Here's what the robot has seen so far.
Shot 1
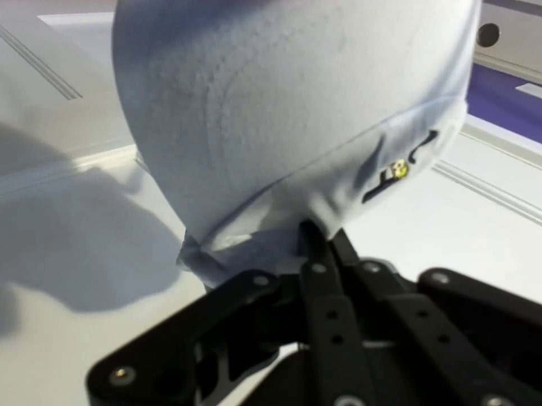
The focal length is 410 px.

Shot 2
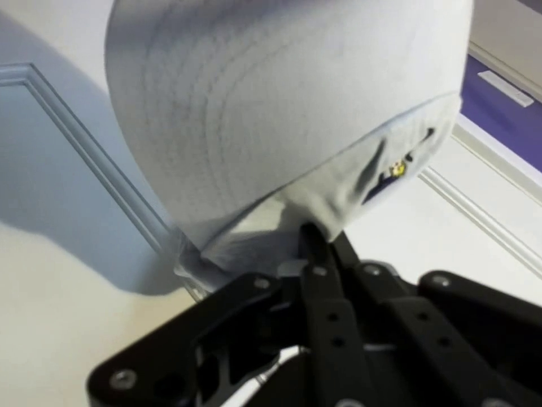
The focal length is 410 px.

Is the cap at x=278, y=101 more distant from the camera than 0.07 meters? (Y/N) Y.
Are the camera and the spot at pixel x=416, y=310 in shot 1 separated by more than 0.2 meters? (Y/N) N.
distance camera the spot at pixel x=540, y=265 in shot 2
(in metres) 0.488
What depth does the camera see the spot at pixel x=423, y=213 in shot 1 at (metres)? 0.540
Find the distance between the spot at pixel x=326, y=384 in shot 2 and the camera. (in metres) 0.075
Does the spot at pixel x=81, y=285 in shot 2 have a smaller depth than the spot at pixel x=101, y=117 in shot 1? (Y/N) Y.
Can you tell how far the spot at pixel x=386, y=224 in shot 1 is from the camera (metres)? 0.508
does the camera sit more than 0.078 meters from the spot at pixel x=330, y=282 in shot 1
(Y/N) Y.
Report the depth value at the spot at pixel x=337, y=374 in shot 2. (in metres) 0.077
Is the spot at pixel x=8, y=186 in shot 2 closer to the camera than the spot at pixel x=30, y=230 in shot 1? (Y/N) Y.
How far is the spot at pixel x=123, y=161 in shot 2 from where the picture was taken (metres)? 0.343
